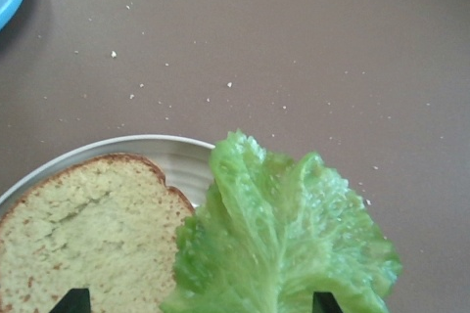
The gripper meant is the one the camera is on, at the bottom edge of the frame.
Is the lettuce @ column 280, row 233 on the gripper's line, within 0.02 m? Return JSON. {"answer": false}
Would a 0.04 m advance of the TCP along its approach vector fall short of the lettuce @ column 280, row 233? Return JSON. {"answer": false}
